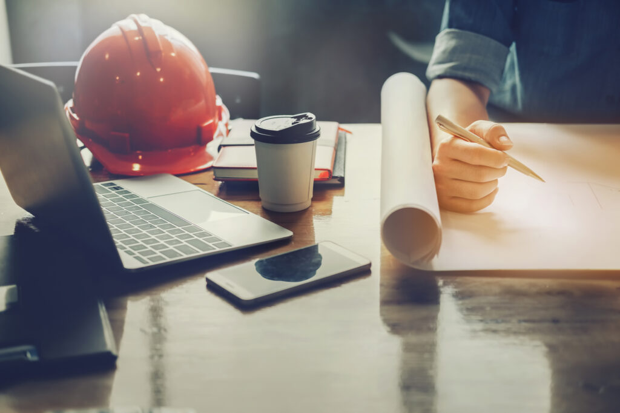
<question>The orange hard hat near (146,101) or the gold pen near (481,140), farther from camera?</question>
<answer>the orange hard hat</answer>
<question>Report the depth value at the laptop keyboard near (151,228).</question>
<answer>about 85.2 cm</answer>
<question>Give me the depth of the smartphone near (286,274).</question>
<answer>about 76.6 cm</answer>
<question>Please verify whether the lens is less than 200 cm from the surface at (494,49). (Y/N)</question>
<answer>Y</answer>
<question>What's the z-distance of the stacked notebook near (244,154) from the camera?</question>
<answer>about 104.4 cm</answer>
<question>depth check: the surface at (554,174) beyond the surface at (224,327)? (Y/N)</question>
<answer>Y</answer>
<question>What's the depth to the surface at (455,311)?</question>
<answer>about 71.6 cm</answer>
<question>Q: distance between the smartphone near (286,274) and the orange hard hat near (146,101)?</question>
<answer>about 39.3 cm</answer>
